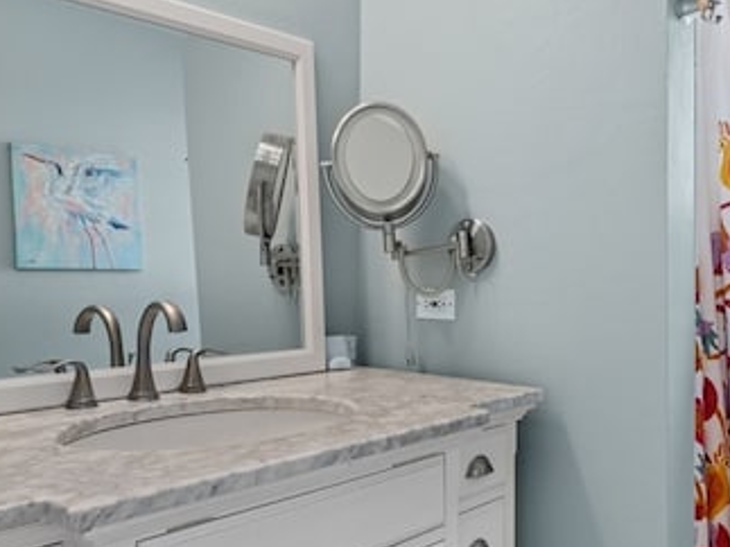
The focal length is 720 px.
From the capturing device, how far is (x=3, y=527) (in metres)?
0.86

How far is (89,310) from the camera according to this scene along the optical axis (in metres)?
1.51

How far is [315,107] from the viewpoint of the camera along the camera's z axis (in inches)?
74.3

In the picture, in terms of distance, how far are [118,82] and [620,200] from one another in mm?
1051

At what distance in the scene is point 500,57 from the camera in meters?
1.65

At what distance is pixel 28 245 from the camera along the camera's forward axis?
1454 mm

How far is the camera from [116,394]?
1525 mm

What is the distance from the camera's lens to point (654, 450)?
137cm

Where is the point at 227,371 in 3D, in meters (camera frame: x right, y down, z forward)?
(-0.30, 0.22, 1.69)

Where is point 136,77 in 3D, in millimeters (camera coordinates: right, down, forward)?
(-461, -405, 1599)

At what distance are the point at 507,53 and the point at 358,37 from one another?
515 millimetres

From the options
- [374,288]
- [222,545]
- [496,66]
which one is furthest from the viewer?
[374,288]

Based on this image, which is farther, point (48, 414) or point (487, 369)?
point (487, 369)

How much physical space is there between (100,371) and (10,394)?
0.16 m

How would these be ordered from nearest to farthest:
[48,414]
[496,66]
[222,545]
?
[222,545]
[48,414]
[496,66]

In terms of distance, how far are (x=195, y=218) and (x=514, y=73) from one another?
78 centimetres

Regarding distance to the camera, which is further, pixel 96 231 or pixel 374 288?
pixel 374 288

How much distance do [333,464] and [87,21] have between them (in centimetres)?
102

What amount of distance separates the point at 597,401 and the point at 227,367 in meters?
0.82

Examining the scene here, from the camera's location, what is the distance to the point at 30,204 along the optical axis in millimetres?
1455

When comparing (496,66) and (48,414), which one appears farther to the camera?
(496,66)

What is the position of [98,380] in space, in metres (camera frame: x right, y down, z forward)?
(-0.50, 0.21, 1.50)

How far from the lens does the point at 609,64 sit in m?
1.45
